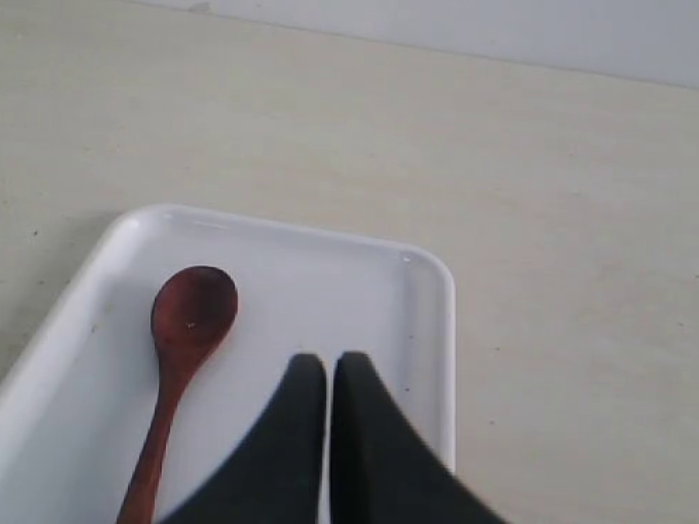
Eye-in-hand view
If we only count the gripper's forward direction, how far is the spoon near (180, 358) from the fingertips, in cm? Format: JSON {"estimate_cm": 18.2}
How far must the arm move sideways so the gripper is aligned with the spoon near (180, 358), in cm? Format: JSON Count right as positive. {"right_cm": -7.2}
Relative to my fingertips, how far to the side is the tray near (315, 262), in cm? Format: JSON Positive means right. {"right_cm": -1.1}
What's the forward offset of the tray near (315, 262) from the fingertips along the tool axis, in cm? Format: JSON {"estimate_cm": 26.5}
